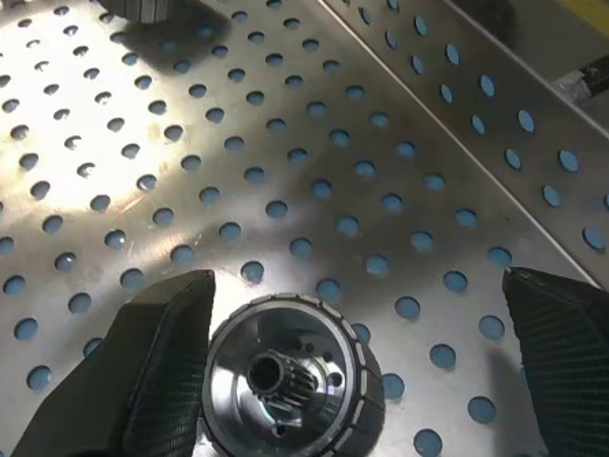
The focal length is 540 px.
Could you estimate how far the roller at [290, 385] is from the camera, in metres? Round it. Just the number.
0.11
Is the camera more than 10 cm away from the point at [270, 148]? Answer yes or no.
Yes.
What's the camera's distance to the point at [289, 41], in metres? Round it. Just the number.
0.19
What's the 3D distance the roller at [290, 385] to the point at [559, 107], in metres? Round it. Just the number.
0.09
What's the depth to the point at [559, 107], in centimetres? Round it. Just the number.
13
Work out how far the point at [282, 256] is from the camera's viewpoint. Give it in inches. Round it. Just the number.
6
